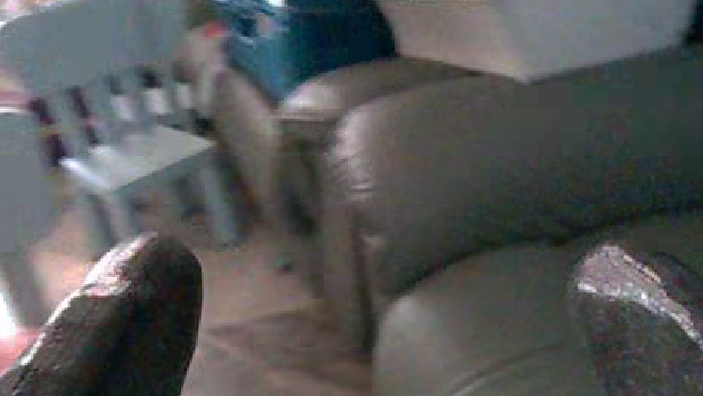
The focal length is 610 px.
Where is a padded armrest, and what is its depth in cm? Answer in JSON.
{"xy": [309, 115], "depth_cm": 89.5}
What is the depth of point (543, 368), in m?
0.56
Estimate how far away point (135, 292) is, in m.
0.08
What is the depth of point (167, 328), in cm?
8.4
